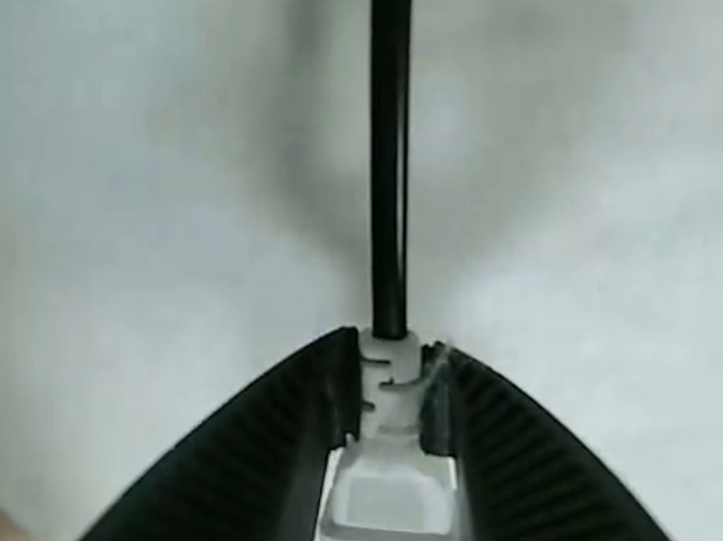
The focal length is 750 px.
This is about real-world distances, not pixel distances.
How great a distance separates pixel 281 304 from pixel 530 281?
0.04m

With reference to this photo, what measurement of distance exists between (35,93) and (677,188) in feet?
0.35

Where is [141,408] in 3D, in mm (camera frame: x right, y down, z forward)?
(-43, 27, 151)

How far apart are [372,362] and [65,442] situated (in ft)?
0.24

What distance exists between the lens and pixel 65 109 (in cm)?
12.3

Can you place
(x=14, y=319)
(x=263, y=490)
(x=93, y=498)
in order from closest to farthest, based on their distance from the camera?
(x=263, y=490), (x=14, y=319), (x=93, y=498)

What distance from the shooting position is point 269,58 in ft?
0.39

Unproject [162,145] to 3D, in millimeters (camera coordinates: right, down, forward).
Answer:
(-33, -21, 125)

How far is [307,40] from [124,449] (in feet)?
0.30

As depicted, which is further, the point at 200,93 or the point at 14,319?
the point at 14,319

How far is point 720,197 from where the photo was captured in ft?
0.40

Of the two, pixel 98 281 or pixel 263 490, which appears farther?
pixel 98 281

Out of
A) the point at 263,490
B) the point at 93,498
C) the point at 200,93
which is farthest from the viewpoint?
the point at 93,498

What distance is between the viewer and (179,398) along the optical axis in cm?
15.0

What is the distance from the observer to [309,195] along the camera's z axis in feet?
0.42

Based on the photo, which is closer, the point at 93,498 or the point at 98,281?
the point at 98,281

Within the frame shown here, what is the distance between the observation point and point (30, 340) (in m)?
0.14

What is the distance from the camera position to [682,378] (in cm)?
14.0

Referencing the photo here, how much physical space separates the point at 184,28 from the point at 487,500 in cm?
8.2

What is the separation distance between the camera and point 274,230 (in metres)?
0.13

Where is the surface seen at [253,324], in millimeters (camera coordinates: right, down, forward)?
(-20, 10, 141)

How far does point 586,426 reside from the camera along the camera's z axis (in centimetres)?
14.7

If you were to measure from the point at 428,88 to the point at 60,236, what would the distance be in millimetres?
69
